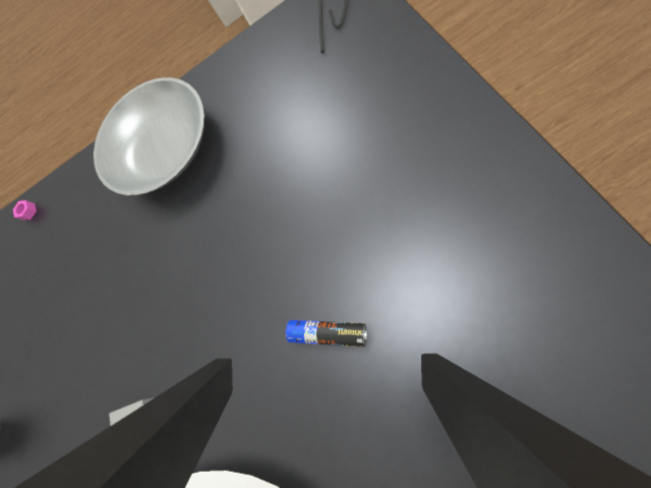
**Estimate the sideways and vertical offset of the nut at (24, 209) from the gripper's line of sight. Report lengths in centimeters. Format: JSON Use signs: + is right and down.**
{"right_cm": -28.1, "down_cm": -8.4}

**What is the depth gap between the gripper fingertips and the nut at (24, 209), along the approach direction only? Report lengths in centimeters. Format: JSON**
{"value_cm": 18.9}

**Does the direction the gripper faces take it within 3 cm of the spot at pixel (285, 233)? Format: JSON**
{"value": false}

**Right or left: which way to slide the gripper toward the bowl at (149, 136)? Format: JSON**
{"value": "left"}

**What's the horizontal offset of the spot at pixel (141, 308) from the tool tip in this view? Report lengths in centimeters. Format: JSON Positive means right.**
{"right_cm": -14.4}

**Tell me how far the end effector's fingertips are from the battery at (327, 332). Report lengths in centimeters. Format: JSON**
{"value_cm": 6.8}

